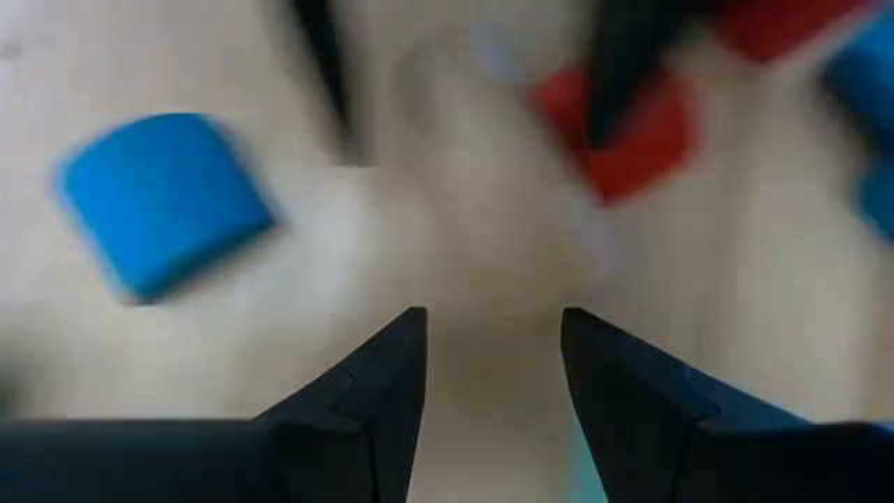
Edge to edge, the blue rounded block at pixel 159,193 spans 3 cm.
